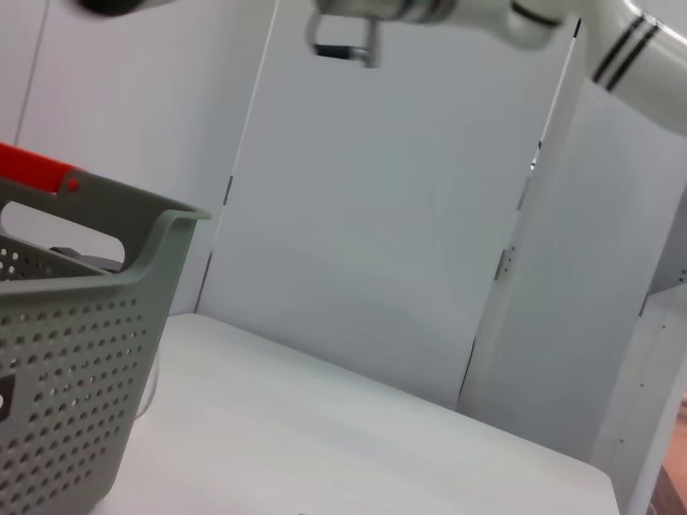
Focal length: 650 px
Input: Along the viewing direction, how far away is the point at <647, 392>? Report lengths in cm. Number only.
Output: 162.4
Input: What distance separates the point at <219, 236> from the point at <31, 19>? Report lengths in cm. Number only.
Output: 45.0
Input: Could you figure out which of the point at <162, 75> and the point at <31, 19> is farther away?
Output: point at <162, 75>
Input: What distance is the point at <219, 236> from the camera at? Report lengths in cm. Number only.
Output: 95.9
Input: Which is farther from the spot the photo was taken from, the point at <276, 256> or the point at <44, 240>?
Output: point at <276, 256>
